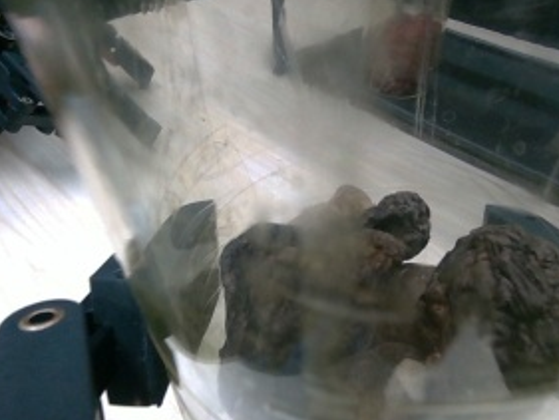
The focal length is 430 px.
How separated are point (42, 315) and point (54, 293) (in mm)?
166

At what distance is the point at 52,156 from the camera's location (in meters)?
0.300

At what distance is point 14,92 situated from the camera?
0.235 meters

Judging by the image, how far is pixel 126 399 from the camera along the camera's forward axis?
7.6cm

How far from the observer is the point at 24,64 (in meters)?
0.257

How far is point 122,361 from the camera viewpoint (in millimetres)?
75

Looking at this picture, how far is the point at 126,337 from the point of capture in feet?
0.243

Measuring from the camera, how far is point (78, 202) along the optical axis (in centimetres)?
26.4

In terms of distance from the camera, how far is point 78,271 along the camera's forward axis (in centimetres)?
22.6

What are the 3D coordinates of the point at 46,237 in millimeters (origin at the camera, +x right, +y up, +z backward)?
(-126, -15, -242)

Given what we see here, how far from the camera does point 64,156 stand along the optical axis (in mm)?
299

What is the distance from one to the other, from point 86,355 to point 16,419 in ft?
0.035

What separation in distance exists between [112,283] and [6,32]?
0.255 metres

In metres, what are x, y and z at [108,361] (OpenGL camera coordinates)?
(-0.028, -0.025, -0.072)

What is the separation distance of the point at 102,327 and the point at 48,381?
0.056ft

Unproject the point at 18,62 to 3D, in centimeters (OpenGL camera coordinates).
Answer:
(-14.8, 8.4, -25.1)

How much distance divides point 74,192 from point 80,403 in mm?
243
